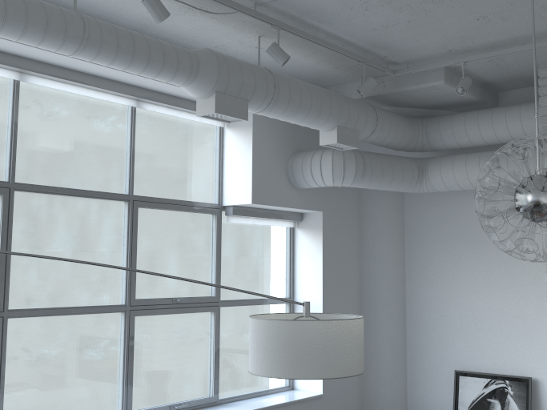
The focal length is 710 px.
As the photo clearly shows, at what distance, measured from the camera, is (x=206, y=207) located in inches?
222

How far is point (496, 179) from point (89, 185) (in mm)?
21774

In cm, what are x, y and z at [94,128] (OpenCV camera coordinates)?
(-601, -257, 2405)

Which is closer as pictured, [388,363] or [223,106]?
[223,106]

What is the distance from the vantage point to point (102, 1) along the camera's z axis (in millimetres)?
4231

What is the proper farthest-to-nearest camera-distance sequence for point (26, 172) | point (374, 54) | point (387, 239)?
point (26, 172) > point (387, 239) > point (374, 54)

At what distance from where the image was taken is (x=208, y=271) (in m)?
26.8

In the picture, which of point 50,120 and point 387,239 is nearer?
point 387,239

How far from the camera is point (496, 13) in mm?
4311

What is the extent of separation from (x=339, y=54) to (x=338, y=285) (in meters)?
2.19

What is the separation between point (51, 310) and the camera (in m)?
4.56

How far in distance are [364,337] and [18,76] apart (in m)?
3.82

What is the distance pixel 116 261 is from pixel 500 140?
64.2 feet

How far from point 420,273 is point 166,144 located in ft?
68.2

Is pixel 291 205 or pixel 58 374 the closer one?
pixel 291 205

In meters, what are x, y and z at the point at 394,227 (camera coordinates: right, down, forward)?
(1.14, 0.22, 6.67)

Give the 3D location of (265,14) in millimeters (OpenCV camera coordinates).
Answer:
(-50, -1187, 4409)

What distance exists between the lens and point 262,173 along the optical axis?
568 cm

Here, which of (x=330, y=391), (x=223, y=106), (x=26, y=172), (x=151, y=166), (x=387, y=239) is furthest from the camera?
(x=151, y=166)

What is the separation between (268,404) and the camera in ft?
18.5

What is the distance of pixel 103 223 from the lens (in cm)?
2373

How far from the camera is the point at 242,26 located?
462 cm

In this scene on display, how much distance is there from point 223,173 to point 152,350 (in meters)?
19.9
